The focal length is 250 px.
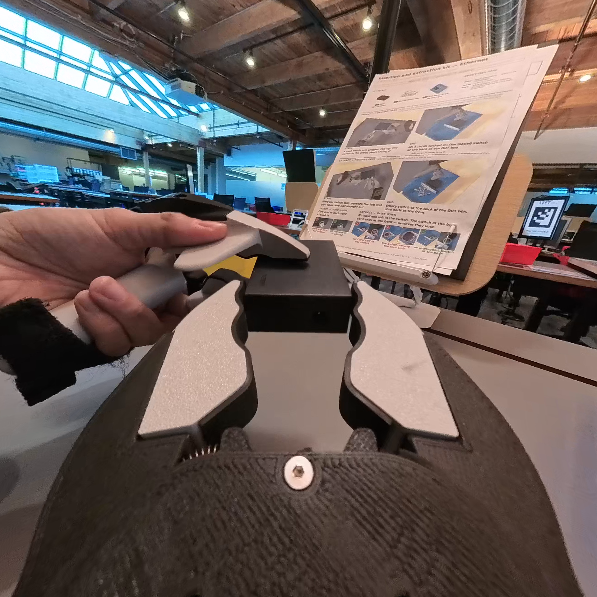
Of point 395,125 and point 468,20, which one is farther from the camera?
point 468,20

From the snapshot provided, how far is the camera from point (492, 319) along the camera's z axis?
2536mm

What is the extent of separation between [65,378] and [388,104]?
26.15 inches

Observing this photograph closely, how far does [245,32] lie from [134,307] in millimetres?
5191

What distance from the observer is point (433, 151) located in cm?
43.1

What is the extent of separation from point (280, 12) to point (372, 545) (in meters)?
4.935

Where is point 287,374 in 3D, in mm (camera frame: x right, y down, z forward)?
(-13, 84, 276)

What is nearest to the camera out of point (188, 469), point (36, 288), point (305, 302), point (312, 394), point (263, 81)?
point (188, 469)

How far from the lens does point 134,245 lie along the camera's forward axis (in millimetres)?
149

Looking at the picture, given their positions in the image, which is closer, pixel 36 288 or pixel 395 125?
pixel 36 288

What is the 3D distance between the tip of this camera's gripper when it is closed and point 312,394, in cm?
15.0

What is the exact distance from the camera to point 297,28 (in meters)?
3.760

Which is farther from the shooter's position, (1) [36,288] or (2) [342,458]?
(1) [36,288]

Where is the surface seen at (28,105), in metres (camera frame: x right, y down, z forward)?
(-5.203, -3.721, 4.831)

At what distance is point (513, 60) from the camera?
0.427 meters

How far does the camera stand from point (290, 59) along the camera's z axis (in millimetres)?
4512

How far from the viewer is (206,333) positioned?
90 millimetres

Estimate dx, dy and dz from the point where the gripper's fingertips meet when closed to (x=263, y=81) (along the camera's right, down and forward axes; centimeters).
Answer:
(-68.4, -423.0, 474.9)

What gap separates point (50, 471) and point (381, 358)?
21.6 centimetres

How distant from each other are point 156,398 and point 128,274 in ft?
0.406

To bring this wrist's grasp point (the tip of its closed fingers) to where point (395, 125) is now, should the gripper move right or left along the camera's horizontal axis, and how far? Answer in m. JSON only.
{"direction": "right", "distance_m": 0.189}

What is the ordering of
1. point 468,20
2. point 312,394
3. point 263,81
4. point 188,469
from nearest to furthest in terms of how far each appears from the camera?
point 188,469
point 312,394
point 468,20
point 263,81

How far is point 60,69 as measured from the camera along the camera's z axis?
4759 millimetres

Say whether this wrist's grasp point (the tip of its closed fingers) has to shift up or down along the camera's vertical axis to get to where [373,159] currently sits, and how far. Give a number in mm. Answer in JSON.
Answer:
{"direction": "up", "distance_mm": 260}

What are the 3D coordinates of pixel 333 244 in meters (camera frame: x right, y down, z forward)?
(0.024, -0.037, 0.174)

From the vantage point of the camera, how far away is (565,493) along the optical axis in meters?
0.180

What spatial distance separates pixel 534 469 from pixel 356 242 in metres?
0.422
